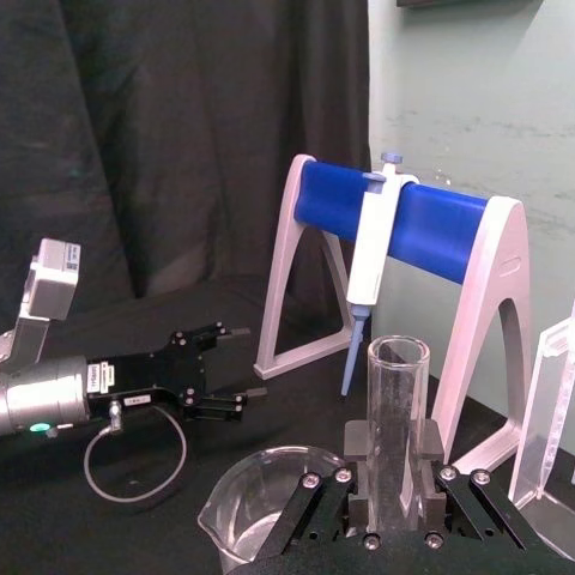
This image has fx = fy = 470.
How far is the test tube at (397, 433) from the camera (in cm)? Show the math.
True size ≈ 1.7 cm
Endpoints: (368, 433), (423, 434)
Size in pixels = √((423 - 368)² + (434 - 433)²) = 55 px
Distance from the camera = focal length · true size / size in pixels = 470 · 1.7 / 55 = 14.5 cm
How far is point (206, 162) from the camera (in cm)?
80.3
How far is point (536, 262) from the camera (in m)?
0.786
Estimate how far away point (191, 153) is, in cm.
78.4
